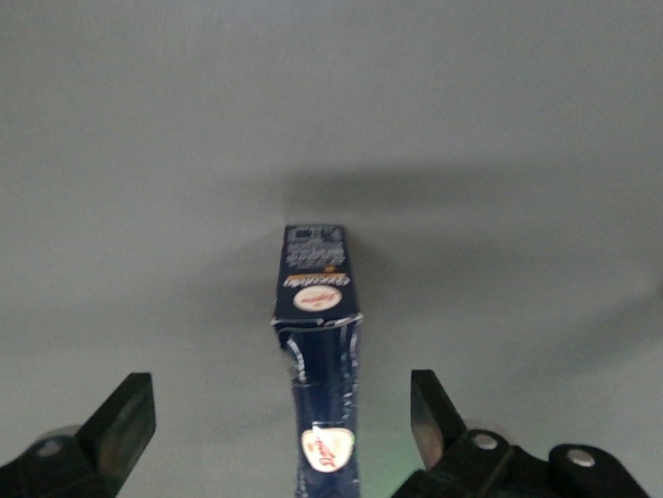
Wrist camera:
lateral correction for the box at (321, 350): Right.
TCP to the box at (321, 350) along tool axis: 4.5 cm.
